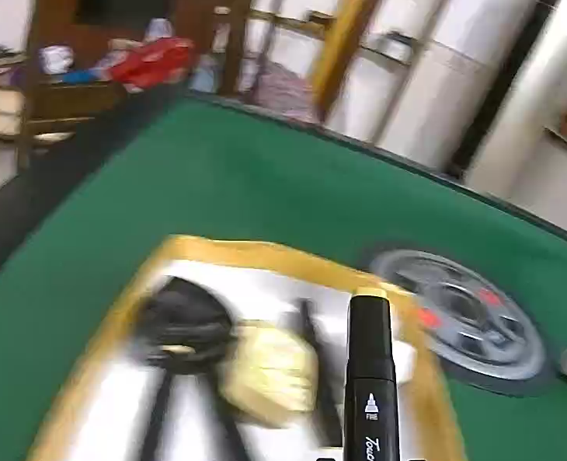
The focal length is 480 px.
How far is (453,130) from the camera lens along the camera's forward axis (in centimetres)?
239.3

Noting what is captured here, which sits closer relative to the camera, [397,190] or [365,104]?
[397,190]

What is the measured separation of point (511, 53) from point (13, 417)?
2.179 m

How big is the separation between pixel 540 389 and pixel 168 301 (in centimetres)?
33.4

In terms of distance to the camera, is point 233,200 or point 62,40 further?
point 62,40

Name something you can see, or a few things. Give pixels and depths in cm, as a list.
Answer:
- yellow-capped marker (370,434): 10.6 cm

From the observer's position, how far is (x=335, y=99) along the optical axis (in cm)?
231.1

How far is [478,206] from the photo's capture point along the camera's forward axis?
783mm

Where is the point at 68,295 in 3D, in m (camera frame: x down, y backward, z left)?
(0.036, -0.307, 0.150)

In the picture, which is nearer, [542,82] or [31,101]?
[31,101]

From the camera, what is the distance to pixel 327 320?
1.119ft

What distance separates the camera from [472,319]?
0.441m

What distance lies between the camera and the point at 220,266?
1.151ft

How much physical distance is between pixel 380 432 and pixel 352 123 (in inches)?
95.30

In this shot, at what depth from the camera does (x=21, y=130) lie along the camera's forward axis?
1.317 meters

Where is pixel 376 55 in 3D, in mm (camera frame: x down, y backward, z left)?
(-887, -2242, -419)

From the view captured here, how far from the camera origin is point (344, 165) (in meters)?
0.711

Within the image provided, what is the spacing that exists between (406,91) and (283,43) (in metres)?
0.667
